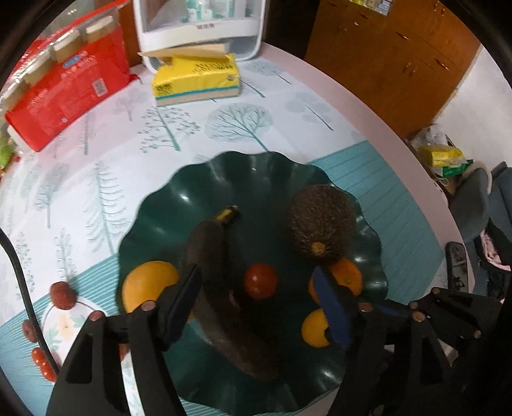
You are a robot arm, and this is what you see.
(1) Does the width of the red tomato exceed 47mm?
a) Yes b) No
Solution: b)
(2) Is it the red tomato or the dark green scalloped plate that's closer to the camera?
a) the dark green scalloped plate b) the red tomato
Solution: b)
